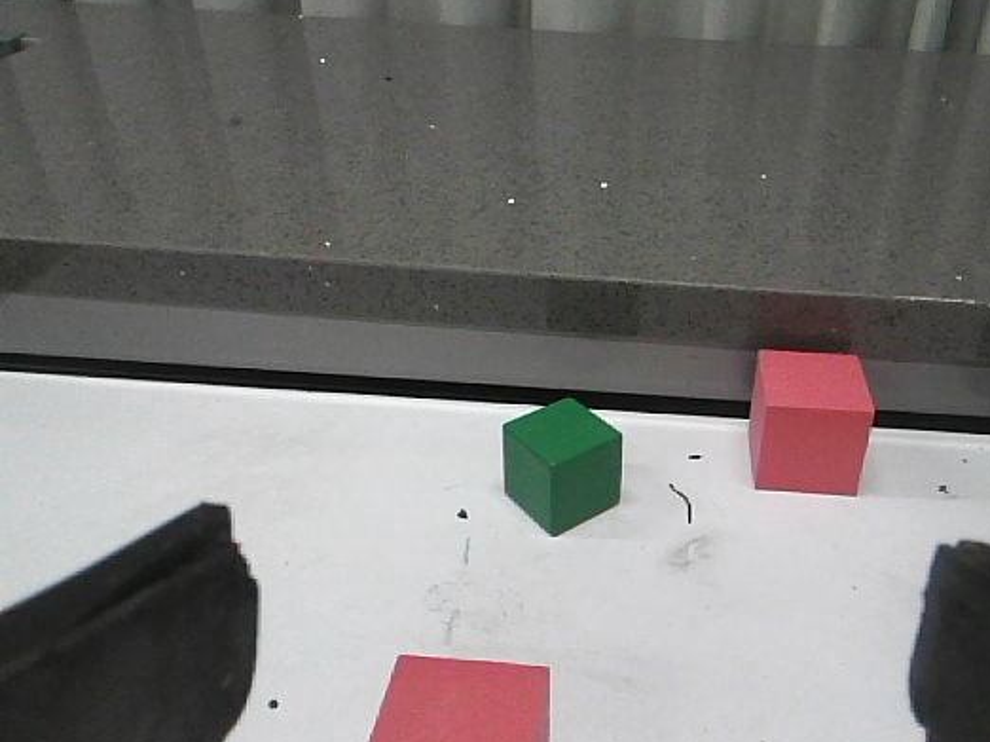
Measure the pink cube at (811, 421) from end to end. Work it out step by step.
Actual size ≈ 8.0 cm
Edge pixels: (807, 490), (815, 353)
Size in the image = √((815 − 807)² + (490 − 353)²) = 137 px
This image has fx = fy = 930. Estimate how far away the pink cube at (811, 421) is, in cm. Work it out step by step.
Distance from the camera = focal length × actual size ÷ size in the image = 930 × 8.0 ÷ 137 = 54.3 cm
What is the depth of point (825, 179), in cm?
70.3
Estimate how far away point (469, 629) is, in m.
0.44
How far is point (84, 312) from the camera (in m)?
0.60
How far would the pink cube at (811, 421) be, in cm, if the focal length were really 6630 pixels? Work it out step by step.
Distance from the camera = focal length × actual size ÷ size in the image = 6630 × 8.0 ÷ 137 = 387.2 cm
